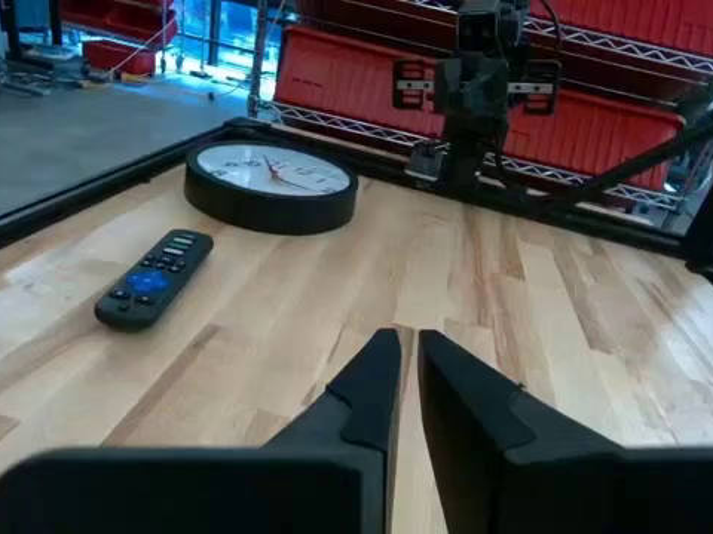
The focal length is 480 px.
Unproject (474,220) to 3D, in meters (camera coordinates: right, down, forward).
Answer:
(0.175, -0.069, 0.710)

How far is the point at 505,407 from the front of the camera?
0.223 ft

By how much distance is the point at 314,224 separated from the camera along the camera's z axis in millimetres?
557

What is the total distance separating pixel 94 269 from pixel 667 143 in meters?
0.80

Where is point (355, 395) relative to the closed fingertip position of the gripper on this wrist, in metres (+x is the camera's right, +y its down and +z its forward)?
(-0.013, 0.000, -0.036)

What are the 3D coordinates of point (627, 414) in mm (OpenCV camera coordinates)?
(214, 117, 372)

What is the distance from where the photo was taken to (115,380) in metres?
0.30

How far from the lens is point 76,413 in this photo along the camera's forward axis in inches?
10.92

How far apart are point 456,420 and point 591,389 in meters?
0.38

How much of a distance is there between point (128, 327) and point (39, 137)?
307.4cm

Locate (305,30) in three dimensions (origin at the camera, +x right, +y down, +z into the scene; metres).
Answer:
(-0.094, -0.437, 0.888)

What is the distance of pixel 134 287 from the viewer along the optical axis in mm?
368

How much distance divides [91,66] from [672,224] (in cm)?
453.7

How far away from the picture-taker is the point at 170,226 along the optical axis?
50.4 centimetres

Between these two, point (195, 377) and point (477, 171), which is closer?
point (195, 377)

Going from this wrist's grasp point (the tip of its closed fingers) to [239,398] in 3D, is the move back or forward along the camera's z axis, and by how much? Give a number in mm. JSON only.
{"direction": "forward", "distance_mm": 202}

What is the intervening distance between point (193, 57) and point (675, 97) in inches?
166.46

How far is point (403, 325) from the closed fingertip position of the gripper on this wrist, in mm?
320

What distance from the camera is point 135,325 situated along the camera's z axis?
0.34 metres

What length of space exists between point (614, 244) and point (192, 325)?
25.96 inches

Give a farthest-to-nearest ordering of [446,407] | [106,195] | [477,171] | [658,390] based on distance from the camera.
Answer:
[477,171] → [106,195] → [658,390] → [446,407]

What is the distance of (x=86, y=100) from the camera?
3.57 metres

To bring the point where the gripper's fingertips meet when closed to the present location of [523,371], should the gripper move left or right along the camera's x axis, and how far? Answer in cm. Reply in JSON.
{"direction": "right", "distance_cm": 12.7}

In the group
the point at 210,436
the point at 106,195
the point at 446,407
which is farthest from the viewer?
the point at 106,195

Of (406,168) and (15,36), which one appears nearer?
(406,168)

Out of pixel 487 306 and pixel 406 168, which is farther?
pixel 406 168

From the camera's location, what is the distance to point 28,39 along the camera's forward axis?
12.511 ft
